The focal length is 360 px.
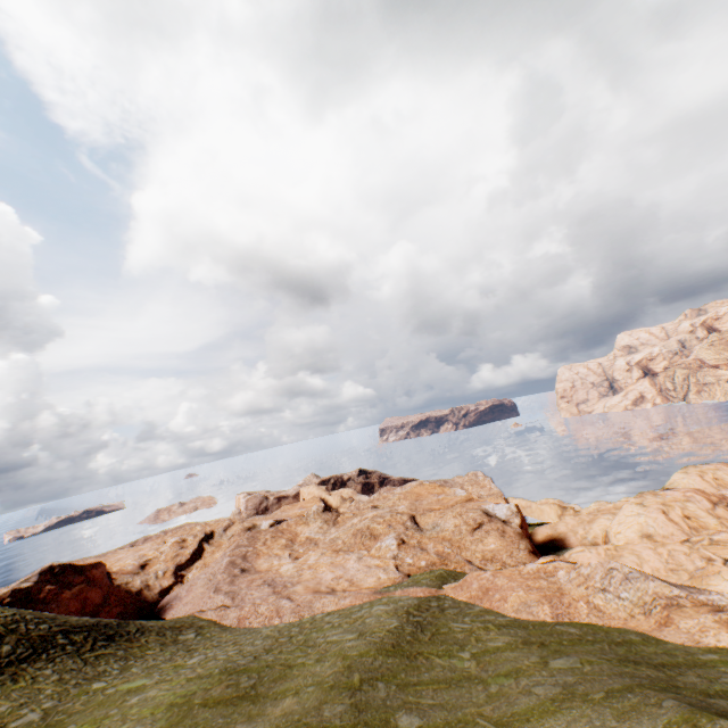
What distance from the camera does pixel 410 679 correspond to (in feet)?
47.9

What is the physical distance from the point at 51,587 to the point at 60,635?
16985 mm

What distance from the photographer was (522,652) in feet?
52.2

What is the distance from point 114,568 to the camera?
5603 cm

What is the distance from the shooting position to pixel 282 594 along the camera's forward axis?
3184cm

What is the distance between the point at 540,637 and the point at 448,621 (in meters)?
5.67

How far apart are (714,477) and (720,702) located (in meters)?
52.4

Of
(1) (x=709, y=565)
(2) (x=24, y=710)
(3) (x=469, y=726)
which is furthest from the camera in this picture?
(1) (x=709, y=565)

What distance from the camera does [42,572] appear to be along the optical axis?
35.4m

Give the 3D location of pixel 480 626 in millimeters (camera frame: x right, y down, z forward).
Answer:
(6446, 14496, 20125)

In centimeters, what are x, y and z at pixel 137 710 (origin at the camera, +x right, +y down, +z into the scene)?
(-979, 1494, 1570)

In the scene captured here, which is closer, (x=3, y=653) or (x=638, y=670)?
(x=638, y=670)

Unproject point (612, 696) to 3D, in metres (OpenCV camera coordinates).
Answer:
(7.18, 9.61, 10.52)

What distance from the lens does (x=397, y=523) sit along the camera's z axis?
45.0 m

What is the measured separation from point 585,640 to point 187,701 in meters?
17.7

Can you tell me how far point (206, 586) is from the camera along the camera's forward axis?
43.1 m

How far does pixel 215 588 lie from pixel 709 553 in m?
42.5

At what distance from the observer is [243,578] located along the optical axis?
39.8m

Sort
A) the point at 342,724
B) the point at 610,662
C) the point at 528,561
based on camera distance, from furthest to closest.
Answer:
the point at 528,561 → the point at 610,662 → the point at 342,724

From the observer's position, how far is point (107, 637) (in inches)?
970

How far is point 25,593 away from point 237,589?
17.9 metres

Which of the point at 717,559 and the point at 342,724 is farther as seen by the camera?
the point at 717,559

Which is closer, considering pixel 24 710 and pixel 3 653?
pixel 24 710
